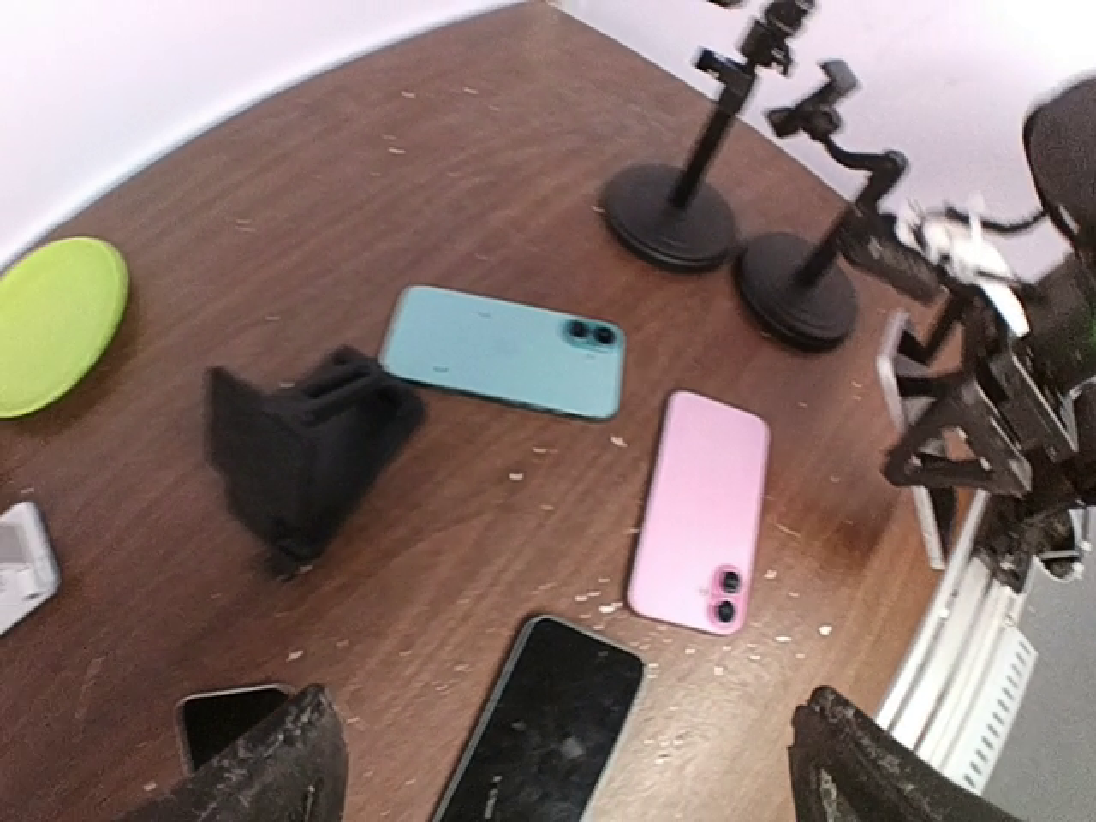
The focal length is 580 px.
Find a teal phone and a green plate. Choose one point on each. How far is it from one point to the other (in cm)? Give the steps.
Teal phone: at (454, 341), depth ≈ 35.1 cm
Green plate: at (65, 309), depth ≈ 30.7 cm
Offset across the image ≈ 29.8 cm
Depth offset = 35.1 - 30.7 = 4.4 cm
Total distance = √(offset across the image² + depth offset²) = √(29.8² + 4.4²) = 30.1 cm
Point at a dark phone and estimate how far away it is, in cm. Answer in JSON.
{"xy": [535, 761], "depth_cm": 26.1}
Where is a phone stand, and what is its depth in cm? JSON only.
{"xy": [298, 452], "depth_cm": 22.3}
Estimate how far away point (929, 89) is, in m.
0.422
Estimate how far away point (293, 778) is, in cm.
7.3
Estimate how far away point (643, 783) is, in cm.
27.0
